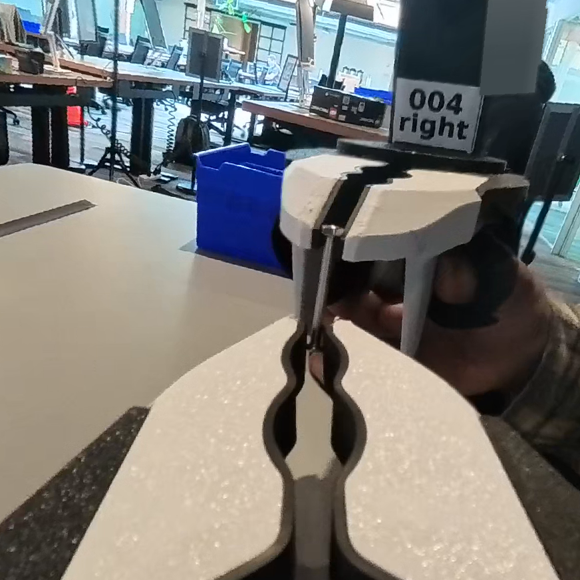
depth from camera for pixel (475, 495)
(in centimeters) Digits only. 7.4
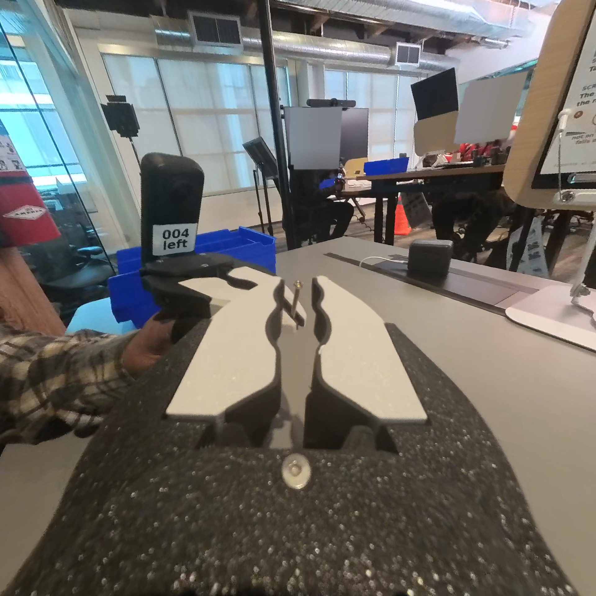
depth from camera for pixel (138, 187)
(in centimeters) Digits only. 400.5
